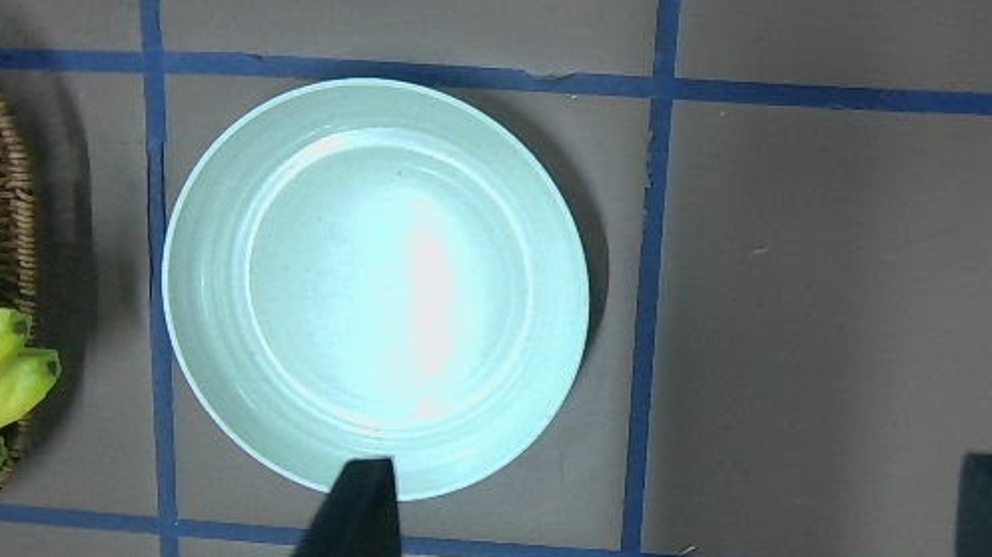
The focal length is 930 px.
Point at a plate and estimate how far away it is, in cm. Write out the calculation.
Pixel: (378, 272)
Edge pixels: (165, 263), (587, 311)
Apparent span = sqrt((587 - 165)^2 + (311 - 263)^2) = 425 px
Physical span: about 19.4 cm
Distance from the camera = focal length * physical span / apparent span = 930 * 19.4 / 425 = 42.5 cm
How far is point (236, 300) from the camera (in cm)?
44.2
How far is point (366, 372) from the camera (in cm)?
45.1
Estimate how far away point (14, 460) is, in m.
0.436
